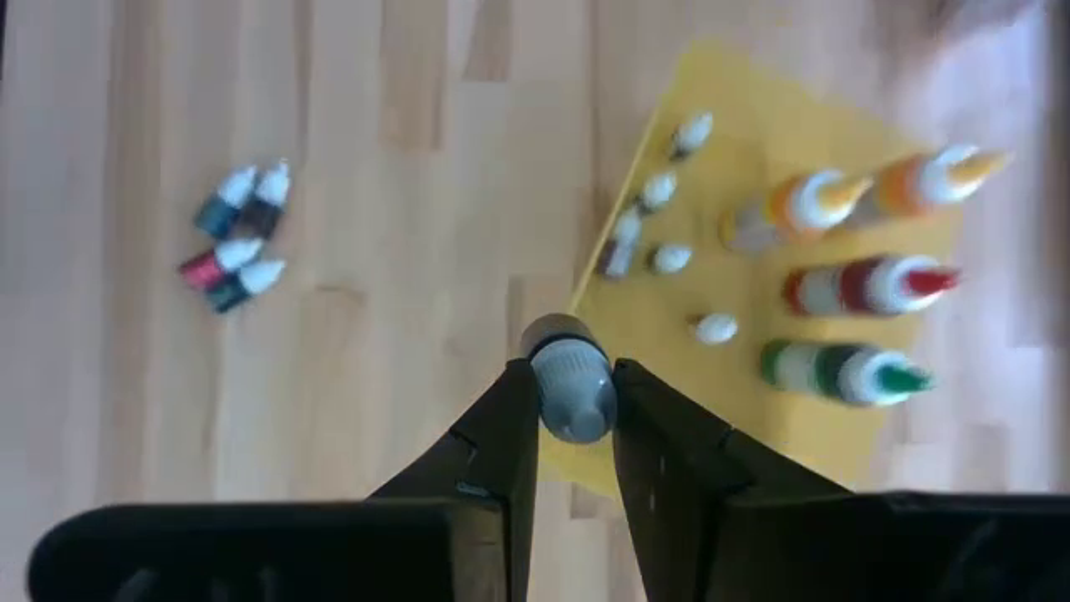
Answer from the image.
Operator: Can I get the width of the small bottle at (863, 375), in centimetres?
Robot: Just about 3.1 cm.
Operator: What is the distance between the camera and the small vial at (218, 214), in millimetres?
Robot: I'd estimate 325 mm.
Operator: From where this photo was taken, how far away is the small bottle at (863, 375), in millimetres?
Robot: I'd estimate 270 mm.
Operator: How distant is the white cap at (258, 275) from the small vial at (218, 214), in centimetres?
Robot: Straight line: 4.3 cm.
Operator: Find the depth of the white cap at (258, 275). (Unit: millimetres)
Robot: The depth is 327 mm.
